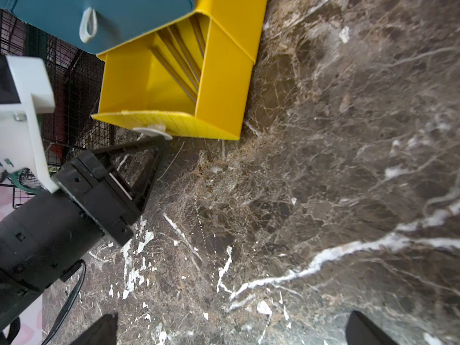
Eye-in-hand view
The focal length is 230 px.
**Lateral offset, tool tip to the yellow lowest drawer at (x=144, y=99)? Round it. Spell it out.**
Twelve centimetres left.

**How far does the camera sit from the yellow lowest drawer? Round it. Spell it out.**
Thirty-two centimetres.

**Along the gripper frame's vertical axis, how far is the yellow lowest drawer from where the gripper points? Round it. Spell it out.**
Six centimetres up.

